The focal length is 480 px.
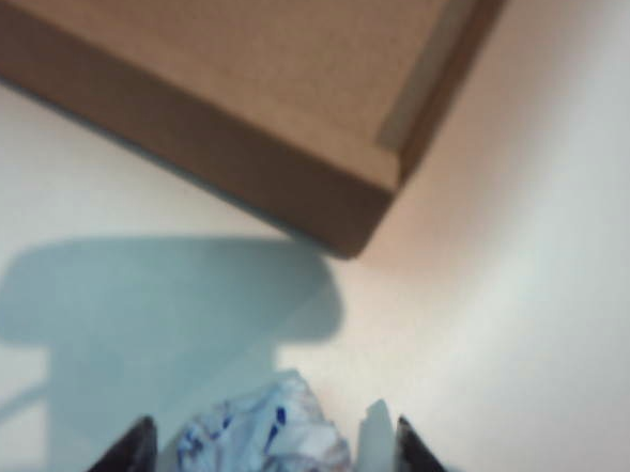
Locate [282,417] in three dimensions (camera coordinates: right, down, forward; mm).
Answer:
(-7, 39, 103)

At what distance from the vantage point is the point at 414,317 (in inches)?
4.80

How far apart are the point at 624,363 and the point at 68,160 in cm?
15.0

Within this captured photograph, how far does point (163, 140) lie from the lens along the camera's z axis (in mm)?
101

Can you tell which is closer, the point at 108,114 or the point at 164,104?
the point at 164,104

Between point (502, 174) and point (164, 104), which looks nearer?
point (164, 104)

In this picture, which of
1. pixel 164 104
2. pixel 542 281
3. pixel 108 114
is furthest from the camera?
pixel 542 281

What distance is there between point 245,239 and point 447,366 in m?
0.060

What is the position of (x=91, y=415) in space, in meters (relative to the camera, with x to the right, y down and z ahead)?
(-0.053, 0.043, 0.116)

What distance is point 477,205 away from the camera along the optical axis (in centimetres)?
12.7

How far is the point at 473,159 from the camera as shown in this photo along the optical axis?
129 mm

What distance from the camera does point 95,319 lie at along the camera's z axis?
0.394 ft

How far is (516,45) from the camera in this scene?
13.5cm

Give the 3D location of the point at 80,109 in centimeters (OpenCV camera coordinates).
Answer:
(-5.4, -2.9, 11.4)

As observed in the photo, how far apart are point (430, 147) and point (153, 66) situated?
8.0cm

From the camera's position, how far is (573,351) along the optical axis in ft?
0.397

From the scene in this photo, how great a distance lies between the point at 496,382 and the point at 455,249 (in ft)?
0.113

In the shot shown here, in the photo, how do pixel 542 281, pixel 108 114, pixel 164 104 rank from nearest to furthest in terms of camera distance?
pixel 164 104 < pixel 108 114 < pixel 542 281

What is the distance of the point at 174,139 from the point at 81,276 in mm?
50

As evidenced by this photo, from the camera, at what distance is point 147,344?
4.70 inches

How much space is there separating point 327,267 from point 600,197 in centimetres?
7.5

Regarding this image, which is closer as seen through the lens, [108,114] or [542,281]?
[108,114]

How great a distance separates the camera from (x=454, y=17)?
0.437ft
